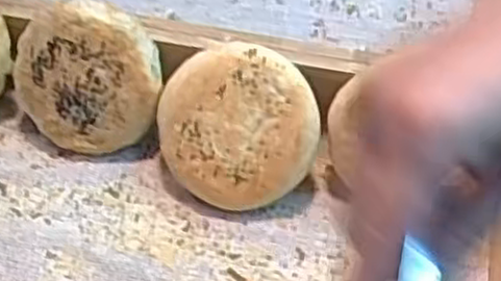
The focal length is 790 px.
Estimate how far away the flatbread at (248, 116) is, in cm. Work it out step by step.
Opposite edges: (236, 41), (236, 212)
True span ~ 12.6 cm
Apparent span = 212 - 41 = 171 px
Distance from the camera = focal length * true span / apparent span = 790 * 12.6 / 171 = 58.2 cm
